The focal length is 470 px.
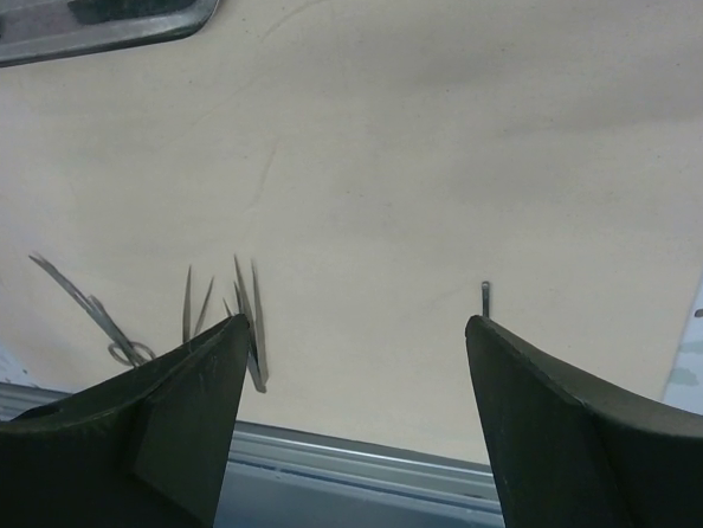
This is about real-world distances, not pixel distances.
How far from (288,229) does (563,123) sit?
153 mm

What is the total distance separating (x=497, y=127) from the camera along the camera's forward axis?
0.20 m

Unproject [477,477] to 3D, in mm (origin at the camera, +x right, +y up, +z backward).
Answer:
(106, -180, -387)

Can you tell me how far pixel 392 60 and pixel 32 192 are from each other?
0.27 meters

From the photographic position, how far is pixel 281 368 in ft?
1.21

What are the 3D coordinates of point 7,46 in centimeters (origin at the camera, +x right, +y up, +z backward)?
(-18.2, 11.5, -24.8)

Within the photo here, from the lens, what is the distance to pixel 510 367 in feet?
0.34

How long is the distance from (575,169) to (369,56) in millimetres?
100

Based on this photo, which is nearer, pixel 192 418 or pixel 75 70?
pixel 192 418

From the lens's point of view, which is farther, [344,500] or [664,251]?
[344,500]

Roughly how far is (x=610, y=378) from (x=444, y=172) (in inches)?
6.41

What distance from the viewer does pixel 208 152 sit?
253 mm

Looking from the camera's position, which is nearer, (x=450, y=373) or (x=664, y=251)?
(x=664, y=251)

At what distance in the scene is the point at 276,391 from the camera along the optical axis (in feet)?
1.29

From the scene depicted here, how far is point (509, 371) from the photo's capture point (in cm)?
10.4

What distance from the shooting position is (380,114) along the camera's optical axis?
0.21 metres

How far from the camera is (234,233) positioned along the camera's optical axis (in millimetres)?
286

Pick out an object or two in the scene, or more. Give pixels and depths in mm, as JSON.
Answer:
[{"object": "cloth", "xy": [446, 155], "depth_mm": 212}]
